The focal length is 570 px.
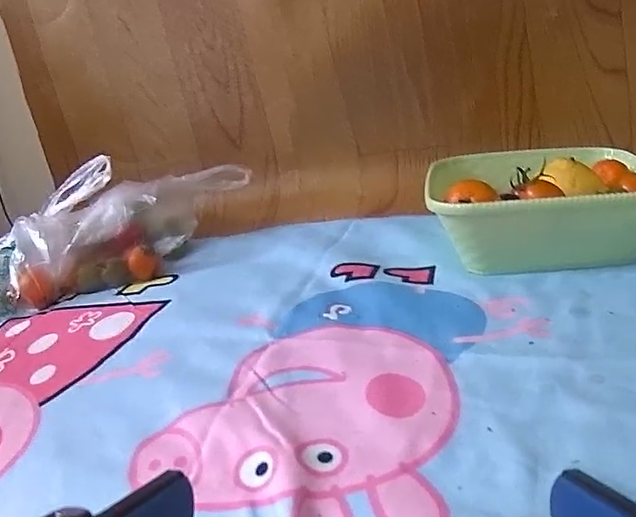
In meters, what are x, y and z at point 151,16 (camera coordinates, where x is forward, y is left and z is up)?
(0.561, 0.183, 0.265)

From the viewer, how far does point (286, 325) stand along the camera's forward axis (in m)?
0.360

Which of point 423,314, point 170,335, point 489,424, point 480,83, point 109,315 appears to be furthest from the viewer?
point 480,83

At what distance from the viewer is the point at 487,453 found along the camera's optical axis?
8.50 inches

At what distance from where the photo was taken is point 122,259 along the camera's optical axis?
0.515 meters

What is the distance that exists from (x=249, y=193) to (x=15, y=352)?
28.7 cm

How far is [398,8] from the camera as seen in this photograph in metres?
0.479

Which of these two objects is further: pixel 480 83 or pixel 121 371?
pixel 480 83

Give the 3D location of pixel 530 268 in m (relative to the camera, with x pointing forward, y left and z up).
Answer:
(0.355, -0.138, -0.004)

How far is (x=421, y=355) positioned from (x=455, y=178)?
234 mm

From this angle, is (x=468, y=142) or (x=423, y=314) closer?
(x=423, y=314)

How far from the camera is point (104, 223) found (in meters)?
0.504

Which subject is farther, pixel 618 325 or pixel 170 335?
pixel 170 335

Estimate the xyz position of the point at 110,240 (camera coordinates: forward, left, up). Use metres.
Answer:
(0.509, 0.194, 0.021)

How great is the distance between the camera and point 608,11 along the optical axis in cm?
42.5

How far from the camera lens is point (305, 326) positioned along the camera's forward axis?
352 mm

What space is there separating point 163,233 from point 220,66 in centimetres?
18.3

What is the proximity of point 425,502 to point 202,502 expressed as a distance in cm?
9.7

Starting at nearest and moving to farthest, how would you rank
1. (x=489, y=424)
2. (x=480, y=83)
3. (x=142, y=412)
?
1. (x=489, y=424)
2. (x=142, y=412)
3. (x=480, y=83)

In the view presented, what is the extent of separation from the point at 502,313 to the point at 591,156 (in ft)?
0.759

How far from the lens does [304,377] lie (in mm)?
300

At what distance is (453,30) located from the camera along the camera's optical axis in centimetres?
47.7

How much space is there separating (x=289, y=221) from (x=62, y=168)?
340 mm
